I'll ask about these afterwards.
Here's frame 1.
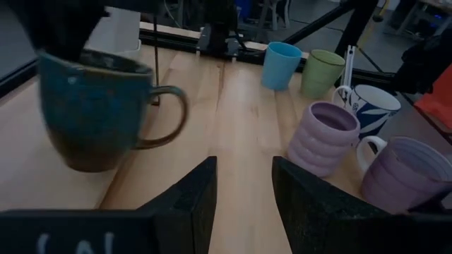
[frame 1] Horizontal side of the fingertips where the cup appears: left
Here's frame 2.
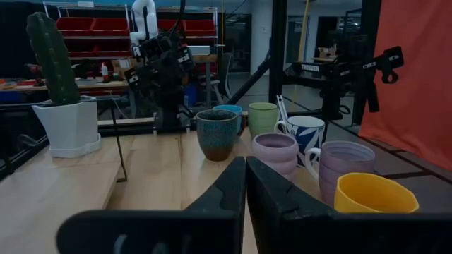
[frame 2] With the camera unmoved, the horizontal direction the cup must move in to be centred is left.
